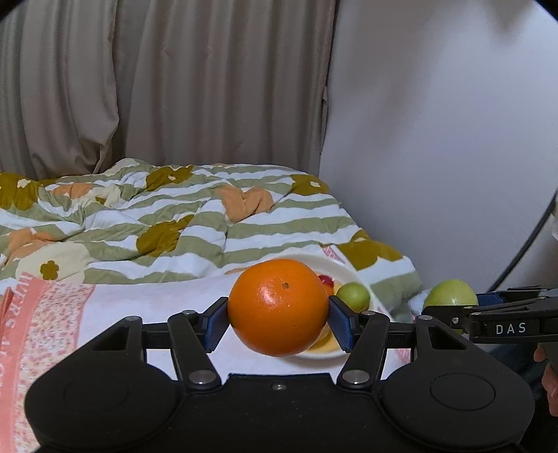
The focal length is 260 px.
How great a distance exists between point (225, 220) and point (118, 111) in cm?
86.2

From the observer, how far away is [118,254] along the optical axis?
26.12 inches

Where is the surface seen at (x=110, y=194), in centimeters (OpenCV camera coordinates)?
(-69.3, -19.9, 89.3)

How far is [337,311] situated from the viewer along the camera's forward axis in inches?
5.00

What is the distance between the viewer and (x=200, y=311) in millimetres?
359

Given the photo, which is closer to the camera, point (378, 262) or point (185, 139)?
point (378, 262)

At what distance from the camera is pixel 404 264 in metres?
0.644

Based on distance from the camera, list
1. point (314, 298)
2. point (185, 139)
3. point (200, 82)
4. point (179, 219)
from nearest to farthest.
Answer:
point (314, 298)
point (179, 219)
point (200, 82)
point (185, 139)

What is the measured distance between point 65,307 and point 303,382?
0.433 meters

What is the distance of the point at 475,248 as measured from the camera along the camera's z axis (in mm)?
626

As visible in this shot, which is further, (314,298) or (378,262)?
(378,262)

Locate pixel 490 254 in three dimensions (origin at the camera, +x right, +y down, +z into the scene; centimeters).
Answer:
(61.7, 3.1, 57.3)

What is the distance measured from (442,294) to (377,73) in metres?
1.054

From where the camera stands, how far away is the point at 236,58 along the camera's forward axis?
1054mm

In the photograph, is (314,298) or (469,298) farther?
(469,298)

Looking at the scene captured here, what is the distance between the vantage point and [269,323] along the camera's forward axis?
4.83 inches

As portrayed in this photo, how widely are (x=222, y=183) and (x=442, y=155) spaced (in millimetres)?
839

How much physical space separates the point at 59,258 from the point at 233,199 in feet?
2.096

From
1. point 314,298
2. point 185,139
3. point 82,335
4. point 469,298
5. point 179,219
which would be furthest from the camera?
point 185,139

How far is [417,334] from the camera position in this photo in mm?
84

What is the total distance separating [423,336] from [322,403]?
0.169 feet

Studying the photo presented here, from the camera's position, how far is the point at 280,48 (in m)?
1.086

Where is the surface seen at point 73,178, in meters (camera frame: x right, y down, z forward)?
(-1.031, -0.328, 0.976)
